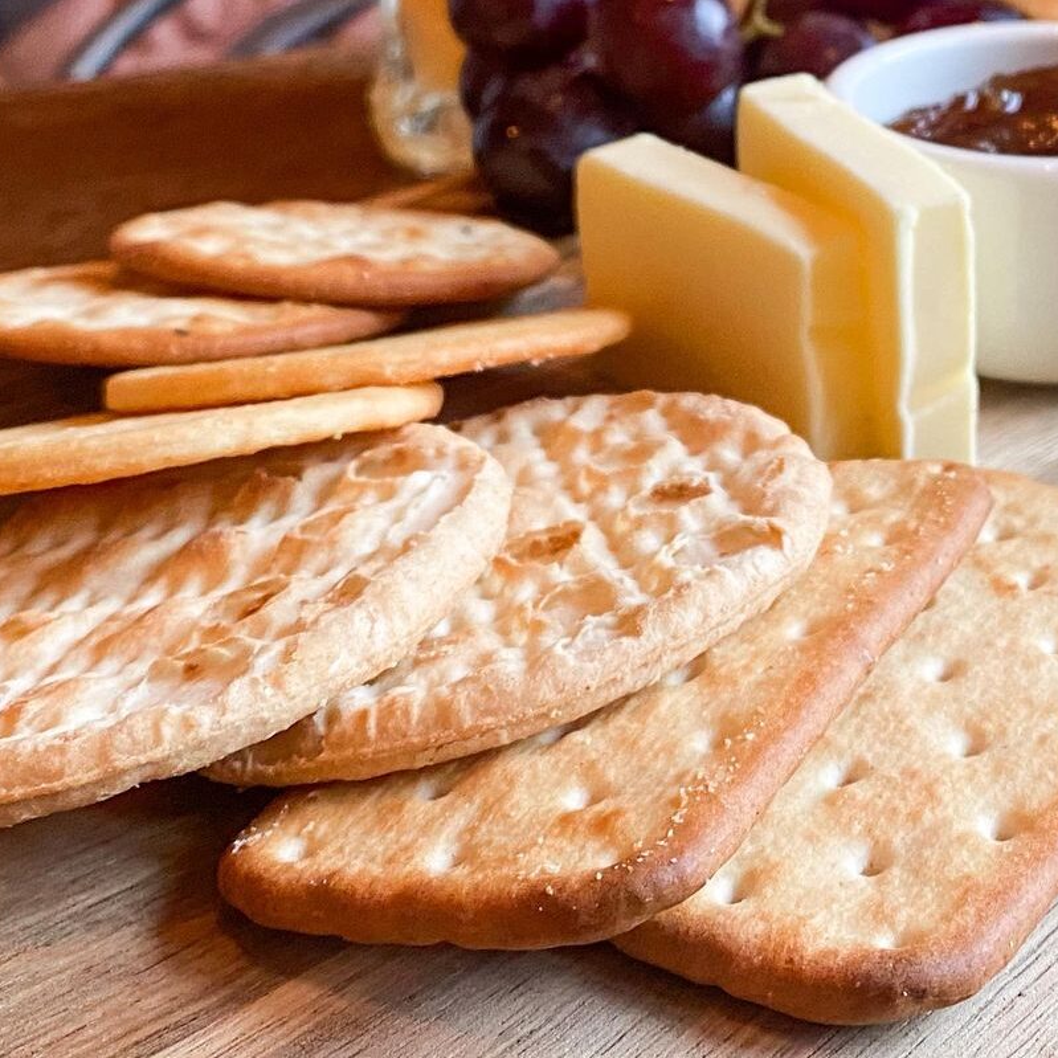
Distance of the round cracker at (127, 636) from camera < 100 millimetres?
no

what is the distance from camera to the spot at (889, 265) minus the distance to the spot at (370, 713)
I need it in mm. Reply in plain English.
Something like 51 millimetres.

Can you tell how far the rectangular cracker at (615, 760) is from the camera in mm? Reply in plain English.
Maybe 234 millimetres.

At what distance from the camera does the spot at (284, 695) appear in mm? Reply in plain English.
The spot at (284, 695) sits about 228 millimetres away.

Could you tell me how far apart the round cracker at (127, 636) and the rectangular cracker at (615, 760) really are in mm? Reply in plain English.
~50 millimetres

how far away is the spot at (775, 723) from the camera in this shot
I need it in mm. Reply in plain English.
It's about 233 millimetres away.

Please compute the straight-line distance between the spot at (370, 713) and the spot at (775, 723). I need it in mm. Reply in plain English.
Straight line: 37 millimetres.

